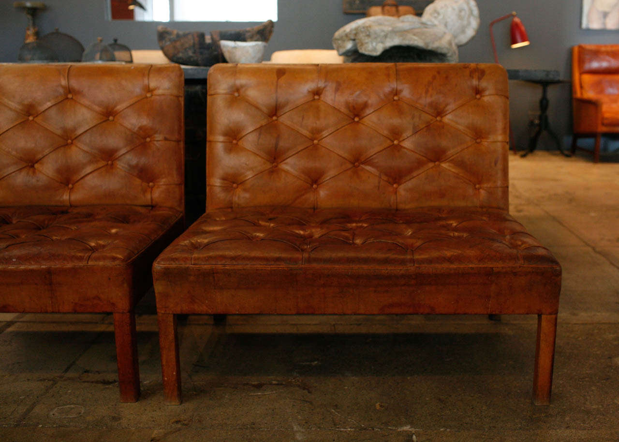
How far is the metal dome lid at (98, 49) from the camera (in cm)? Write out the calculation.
Endpoints: (82, 59), (115, 59)
Real size ≈ 15.0 cm
Size in pixels = 115 − 82 = 33 px
Focal length ≈ 590 px
Distance from the camera = focal length × real size / size in pixels = 590 × 15.0 / 33 = 268.2 cm
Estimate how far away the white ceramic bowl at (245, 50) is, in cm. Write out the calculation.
Endpoints: (221, 50), (264, 51)
Real size ≈ 16.2 cm
Size in pixels = √((264 − 221)² + (51 − 50)²) = 43 px
Distance from the camera = focal length × real size / size in pixels = 590 × 16.2 / 43 = 222.3 cm
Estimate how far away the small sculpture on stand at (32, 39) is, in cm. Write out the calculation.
Endpoints: (34, 1), (38, 62)
Real size ≈ 27.5 cm
Size in pixels = √((38 − 34)² + (62 − 1)²) = 61 px
Distance from the camera = focal length × real size / size in pixels = 590 × 27.5 / 61 = 266.0 cm
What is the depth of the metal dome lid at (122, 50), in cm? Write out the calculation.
Endpoints: (114, 37), (127, 63)
Real size ≈ 13.2 cm
Size in pixels = √((127 − 114)² + (63 − 37)²) = 29 px
Distance from the camera = focal length × real size / size in pixels = 590 × 13.2 / 29 = 268.6 cm
